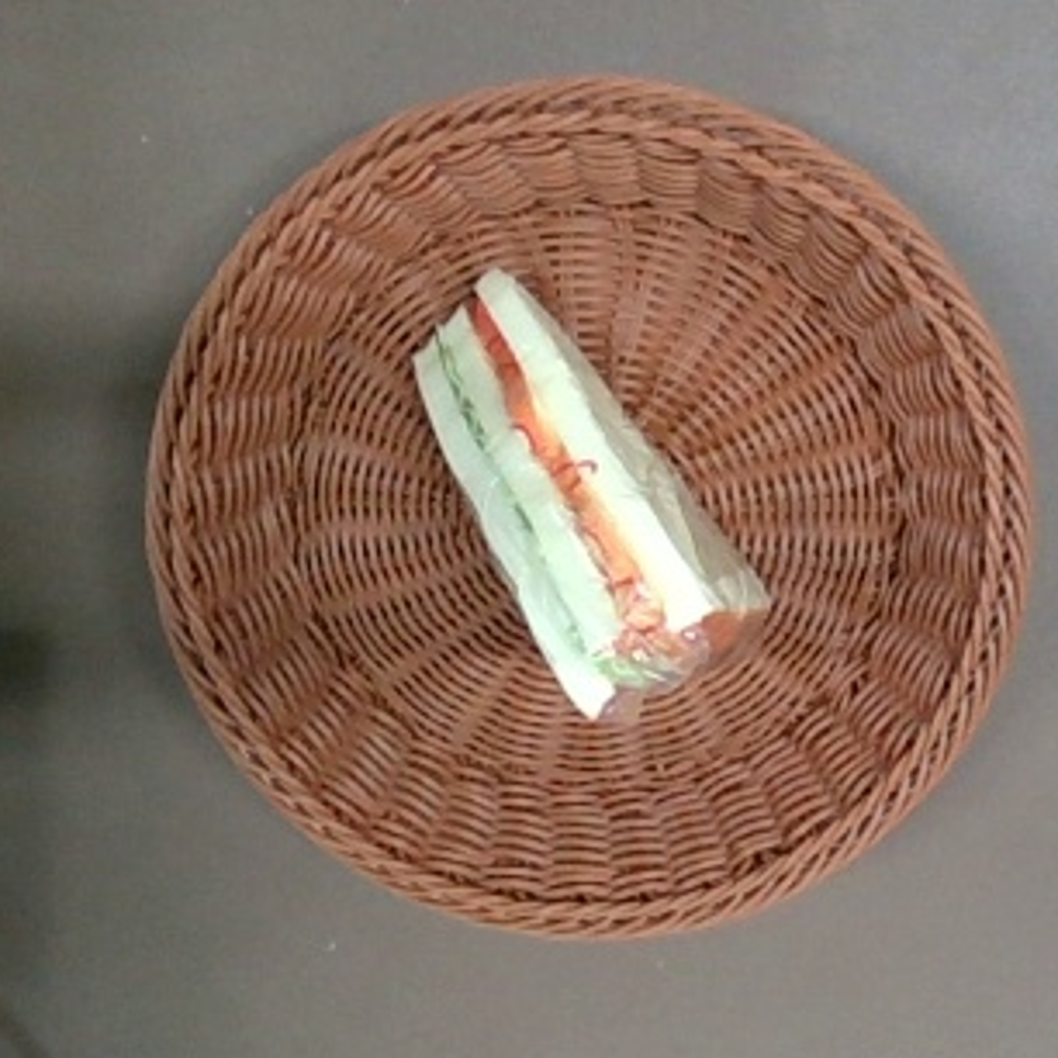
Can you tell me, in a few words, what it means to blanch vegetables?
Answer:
Boil briefly, then chill in ice water
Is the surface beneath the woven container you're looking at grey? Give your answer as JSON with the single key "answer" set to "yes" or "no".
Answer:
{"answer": "yes"}
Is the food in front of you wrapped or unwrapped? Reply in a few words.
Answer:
Wrapped in clear plastic
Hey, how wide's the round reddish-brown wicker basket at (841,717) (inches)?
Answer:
Approximately 11.4 inches
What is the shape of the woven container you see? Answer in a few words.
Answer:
Round
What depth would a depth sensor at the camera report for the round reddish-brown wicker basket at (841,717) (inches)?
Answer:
Approximately 19.5 inches
